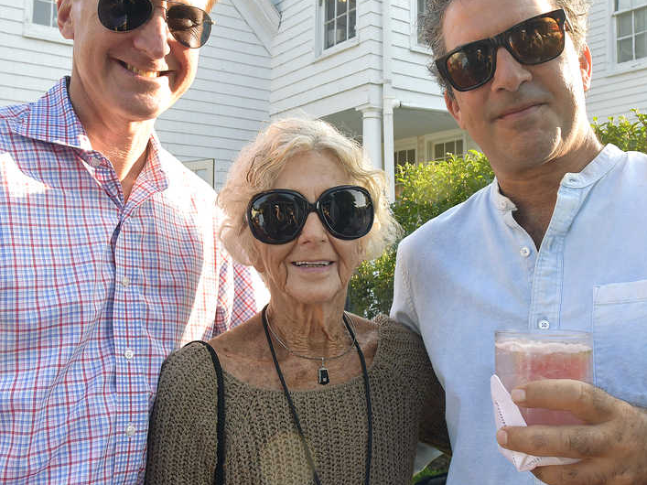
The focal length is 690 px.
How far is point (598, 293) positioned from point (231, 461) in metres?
0.97

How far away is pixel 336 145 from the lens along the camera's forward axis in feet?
6.62

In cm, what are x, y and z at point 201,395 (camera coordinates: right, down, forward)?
(-31, 39, 179)

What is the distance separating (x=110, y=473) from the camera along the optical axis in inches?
67.5

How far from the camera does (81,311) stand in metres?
1.78

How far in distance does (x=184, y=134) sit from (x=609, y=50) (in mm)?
6850

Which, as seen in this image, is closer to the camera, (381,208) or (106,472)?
(106,472)

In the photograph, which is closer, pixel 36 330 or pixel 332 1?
pixel 36 330

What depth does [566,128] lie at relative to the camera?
174 centimetres

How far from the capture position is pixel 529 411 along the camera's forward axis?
3.83 ft

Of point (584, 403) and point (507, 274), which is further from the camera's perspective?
point (507, 274)

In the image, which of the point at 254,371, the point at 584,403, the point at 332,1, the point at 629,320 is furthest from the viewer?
the point at 332,1

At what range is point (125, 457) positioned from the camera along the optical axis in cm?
174

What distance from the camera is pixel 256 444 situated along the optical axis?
178cm

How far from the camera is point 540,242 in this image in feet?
5.72

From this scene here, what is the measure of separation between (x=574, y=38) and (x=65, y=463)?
1.70 m

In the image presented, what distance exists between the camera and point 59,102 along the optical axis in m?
1.98

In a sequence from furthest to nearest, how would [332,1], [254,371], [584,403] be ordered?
[332,1]
[254,371]
[584,403]

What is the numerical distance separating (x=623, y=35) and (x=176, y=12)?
1069cm

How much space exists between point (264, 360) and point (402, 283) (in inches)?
19.4

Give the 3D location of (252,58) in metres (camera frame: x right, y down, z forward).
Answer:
(-1.15, -2.96, 10.98)

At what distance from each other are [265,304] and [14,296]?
86cm

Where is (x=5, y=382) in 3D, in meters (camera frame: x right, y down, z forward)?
(-0.77, 0.34, 1.67)
